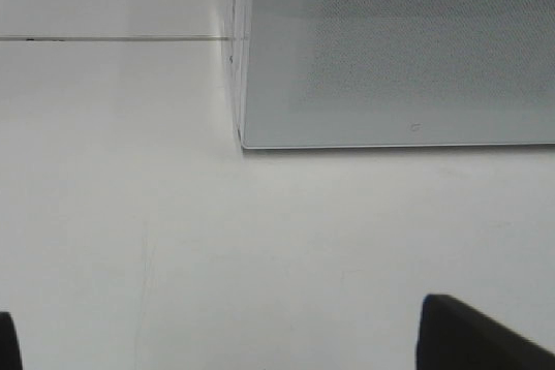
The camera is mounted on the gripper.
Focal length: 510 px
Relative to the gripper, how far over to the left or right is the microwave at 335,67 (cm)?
right 10.7
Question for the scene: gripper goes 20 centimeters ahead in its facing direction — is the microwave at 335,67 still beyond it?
Yes
